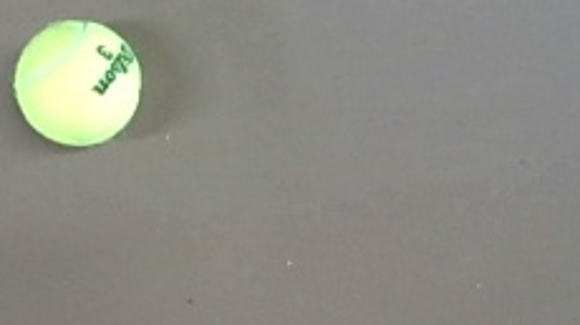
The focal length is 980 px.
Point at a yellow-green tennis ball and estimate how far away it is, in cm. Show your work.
Position in the image: (76, 81)
Edge pixels: (16, 83), (139, 83)
Span in the image = 139 − 16 = 123 px
Real span ≈ 6.5 cm
Depth = focal length × real span / span in the image = 980 × 6.5 / 123 = 51.8 cm
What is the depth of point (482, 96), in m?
0.556
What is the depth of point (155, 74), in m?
0.563
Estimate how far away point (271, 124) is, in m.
0.563
